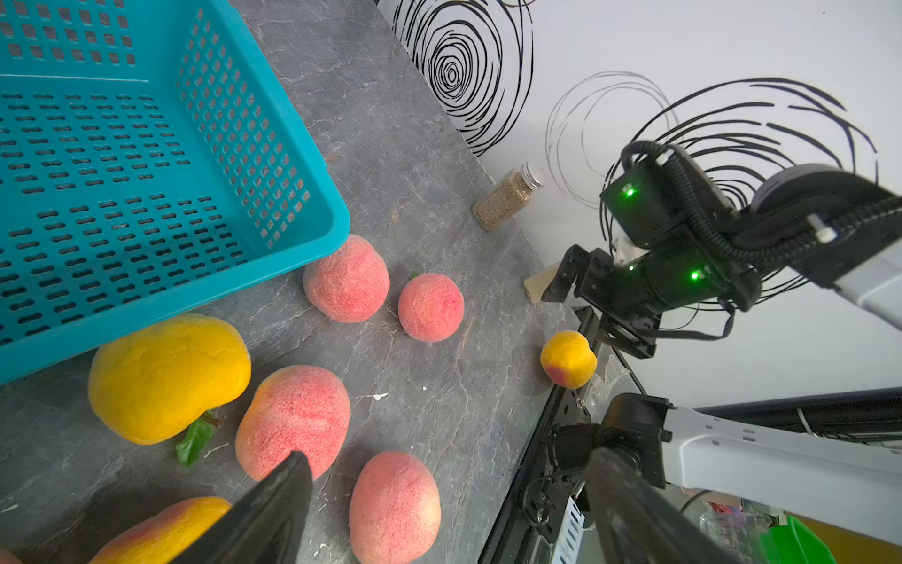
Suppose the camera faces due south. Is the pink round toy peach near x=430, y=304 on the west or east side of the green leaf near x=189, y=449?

west

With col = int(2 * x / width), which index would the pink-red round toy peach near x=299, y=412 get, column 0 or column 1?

column 0

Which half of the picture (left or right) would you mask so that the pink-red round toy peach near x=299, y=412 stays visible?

right

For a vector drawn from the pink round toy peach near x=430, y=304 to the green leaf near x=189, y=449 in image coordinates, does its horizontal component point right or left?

left

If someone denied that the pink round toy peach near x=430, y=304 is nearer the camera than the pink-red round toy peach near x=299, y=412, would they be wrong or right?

right

